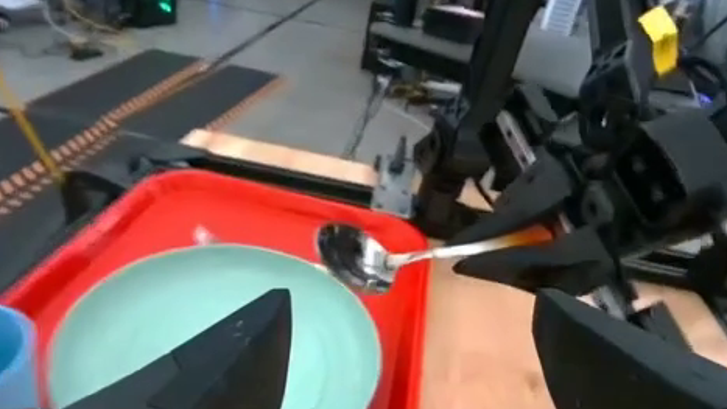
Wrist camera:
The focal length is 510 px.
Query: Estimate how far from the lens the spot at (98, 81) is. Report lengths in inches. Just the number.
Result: 121.8
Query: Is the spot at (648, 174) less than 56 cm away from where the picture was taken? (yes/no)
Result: yes
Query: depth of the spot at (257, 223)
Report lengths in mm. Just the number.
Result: 607
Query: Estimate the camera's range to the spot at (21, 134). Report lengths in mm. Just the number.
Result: 2407
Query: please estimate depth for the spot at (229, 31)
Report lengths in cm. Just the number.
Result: 458.3
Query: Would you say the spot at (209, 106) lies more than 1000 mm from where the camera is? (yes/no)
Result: yes
